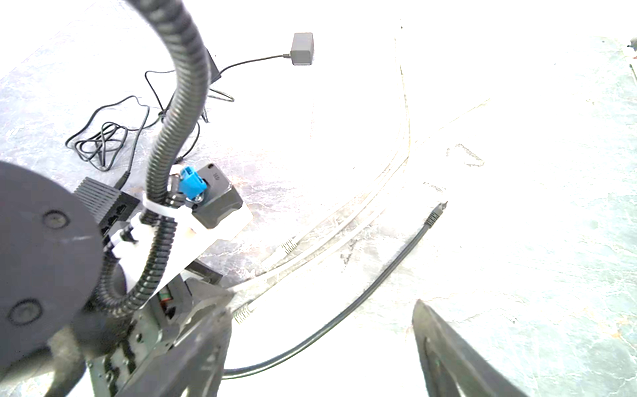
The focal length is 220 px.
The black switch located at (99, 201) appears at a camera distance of 11 in.
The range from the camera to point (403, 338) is 9 in.
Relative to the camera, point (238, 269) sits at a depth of 10 in.
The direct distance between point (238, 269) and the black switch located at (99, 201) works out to 8 in.
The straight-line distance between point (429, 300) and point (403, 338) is 2 in.
